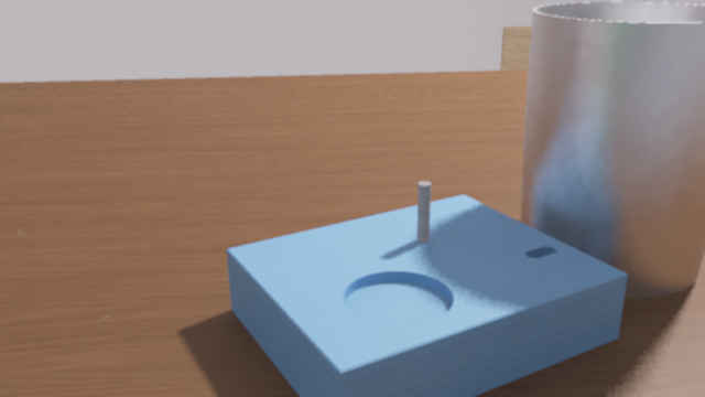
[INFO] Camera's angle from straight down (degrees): 69
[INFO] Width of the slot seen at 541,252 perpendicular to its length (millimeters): 6
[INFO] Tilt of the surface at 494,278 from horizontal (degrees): 0
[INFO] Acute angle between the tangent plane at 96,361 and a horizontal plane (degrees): 0
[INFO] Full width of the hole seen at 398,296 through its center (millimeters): 37
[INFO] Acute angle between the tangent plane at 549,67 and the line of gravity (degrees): 0
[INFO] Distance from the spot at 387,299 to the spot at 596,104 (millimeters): 107
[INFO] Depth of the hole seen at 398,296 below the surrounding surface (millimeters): 4
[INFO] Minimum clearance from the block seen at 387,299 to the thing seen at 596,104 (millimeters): 10
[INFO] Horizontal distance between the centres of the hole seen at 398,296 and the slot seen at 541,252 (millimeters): 65
